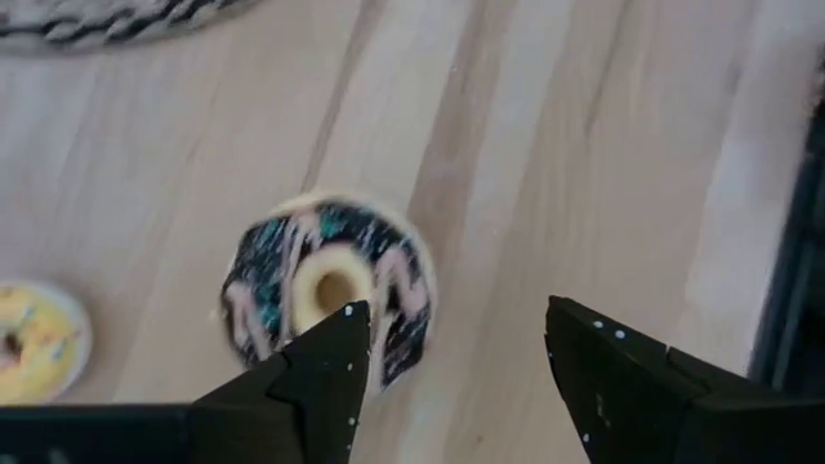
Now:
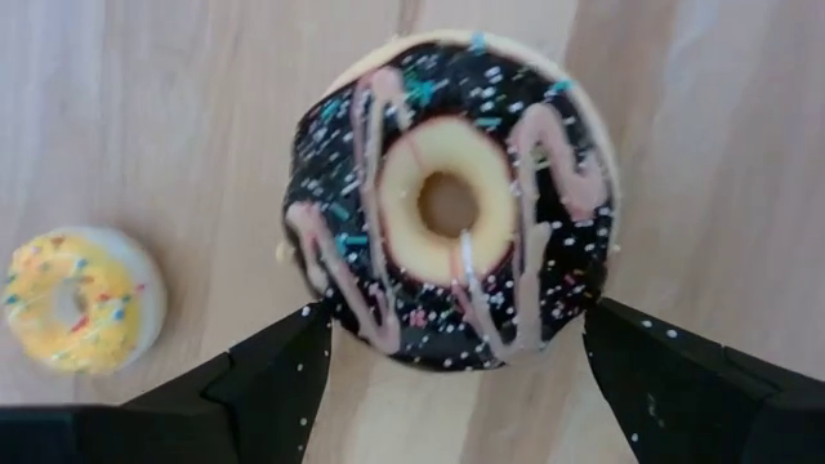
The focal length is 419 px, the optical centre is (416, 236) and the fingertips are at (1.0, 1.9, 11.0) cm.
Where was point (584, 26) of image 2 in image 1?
[420, 188]
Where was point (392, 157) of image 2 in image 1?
[305, 264]
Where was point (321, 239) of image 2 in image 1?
[249, 309]
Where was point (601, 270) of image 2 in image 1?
[420, 346]
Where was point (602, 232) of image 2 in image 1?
[421, 325]
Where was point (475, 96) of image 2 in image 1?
[359, 238]
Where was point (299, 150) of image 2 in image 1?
[243, 252]
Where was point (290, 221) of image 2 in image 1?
[228, 296]
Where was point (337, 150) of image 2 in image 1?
[269, 255]
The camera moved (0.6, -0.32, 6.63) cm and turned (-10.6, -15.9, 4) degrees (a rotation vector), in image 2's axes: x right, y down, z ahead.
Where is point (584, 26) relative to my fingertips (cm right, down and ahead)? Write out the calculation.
Same point in image 1: (420, 188)
Lens distortion: small
Without the rotation = (420, 188) rotated by (10.6, 15.9, -4) degrees = (536, 98)
Disparity in y = 98 - 26 = 72 px
Pixels from centre = 98 - 236 = -138 px
Depth = (focal length * move down - pixels from centre * move ahead) / disparity = (419 * (-0.32) - (-138) * 6.63) / 72 = (-134.08 - (-914.94)) / 72 = 780.86 / 72 = 10.8 cm
Right of the camera = (x - centre x) * depth / focal length = (584 - 416) * 10.8 / 419 = 4.3 cm
Down from the camera = (y - centre y) * depth / focal length = (26 - 236) * 10.8 / 419 = -5.4 cm
From the fingertips = (right, down, depth) - fingertips = (4.3, -5.4, 10.8) - (1.0, 1.9, 11.0) = (3.3, -7.3, -0.2) cm
Between the fingers? no
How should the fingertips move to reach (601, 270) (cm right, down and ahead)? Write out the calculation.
Same point in image 1: (420, 346)
Lens distortion: small
Without the rotation = (420, 346) rotated by (10.6, 15.9, -4) degrees = (543, 264)
Disparity in x = 543 - 601 = -58 px
Pixels from centre = 543 - 416 = 127 px
Depth = (focal length * move right - pixels from centre * move ahead) / disparity = (419 * 0.6 - 127 * 6.63) / (-58) = (251.4 - 842.01) / (-58) = -590.61 / (-58) = 10.2 cm
Right of the camera = (x - centre x) * depth / focal length = (601 - 416) * 10.2 / 419 = 4.5 cm
Down from the camera = (y - centre y) * depth / focal length = (270 - 236) * 10.2 / 419 = 0.8 cm
From the fingertips = (right, down, depth) - fingertips = (4.5, 0.8, 10.2) - (1.0, 1.9, 11.0) = (3.5, -1.1, -0.8) cm
Between the fingers? maybe
